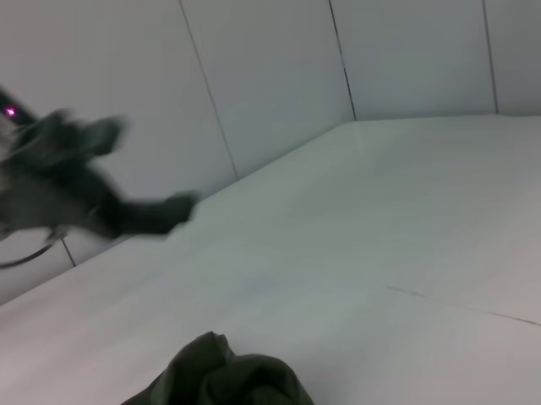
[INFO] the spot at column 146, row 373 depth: 53 centimetres
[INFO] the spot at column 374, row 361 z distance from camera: 45 centimetres
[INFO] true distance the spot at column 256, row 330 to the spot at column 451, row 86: 74 centimetres
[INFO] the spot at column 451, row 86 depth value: 106 centimetres
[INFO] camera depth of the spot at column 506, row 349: 42 centimetres
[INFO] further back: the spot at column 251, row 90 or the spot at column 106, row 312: The spot at column 251, row 90
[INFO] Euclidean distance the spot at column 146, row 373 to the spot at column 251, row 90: 72 centimetres
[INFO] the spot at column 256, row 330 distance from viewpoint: 55 centimetres
